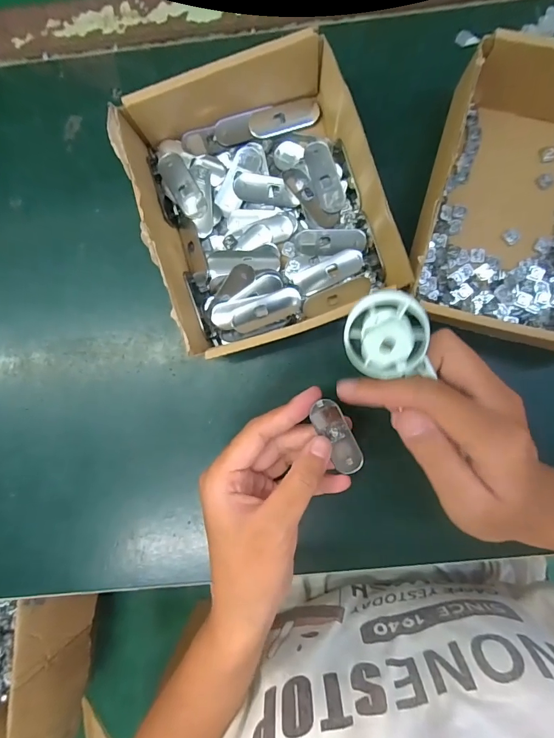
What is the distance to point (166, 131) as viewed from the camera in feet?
0.885

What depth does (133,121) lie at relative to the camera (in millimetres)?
254

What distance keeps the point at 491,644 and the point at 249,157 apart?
1.145 ft

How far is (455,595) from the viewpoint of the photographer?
0.297 m

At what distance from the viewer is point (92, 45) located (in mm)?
290

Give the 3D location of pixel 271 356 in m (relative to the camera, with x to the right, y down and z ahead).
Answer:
(-0.004, -0.010, 0.299)

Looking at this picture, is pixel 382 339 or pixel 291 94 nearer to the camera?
pixel 382 339

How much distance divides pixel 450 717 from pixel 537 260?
28.3cm

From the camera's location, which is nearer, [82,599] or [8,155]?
[8,155]

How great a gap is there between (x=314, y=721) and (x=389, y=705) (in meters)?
0.044

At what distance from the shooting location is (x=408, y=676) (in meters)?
0.236

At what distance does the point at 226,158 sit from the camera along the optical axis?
0.922 feet

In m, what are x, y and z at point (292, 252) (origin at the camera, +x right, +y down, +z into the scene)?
(0.011, -0.084, 0.285)

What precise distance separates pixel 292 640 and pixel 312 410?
17.8 centimetres

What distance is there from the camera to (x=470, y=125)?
278 millimetres

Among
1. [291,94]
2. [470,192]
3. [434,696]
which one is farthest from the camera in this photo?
[470,192]

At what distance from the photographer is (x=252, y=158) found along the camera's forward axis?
27.9cm

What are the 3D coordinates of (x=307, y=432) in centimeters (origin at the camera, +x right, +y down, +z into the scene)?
(1.9, 3.9, 24.5)

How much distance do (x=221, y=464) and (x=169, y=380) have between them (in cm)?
9.5

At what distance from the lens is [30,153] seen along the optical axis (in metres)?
0.292

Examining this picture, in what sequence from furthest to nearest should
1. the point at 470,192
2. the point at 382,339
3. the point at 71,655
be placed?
1. the point at 71,655
2. the point at 470,192
3. the point at 382,339

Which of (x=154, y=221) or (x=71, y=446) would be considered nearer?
(x=154, y=221)

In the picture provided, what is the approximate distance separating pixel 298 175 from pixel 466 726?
1.100ft
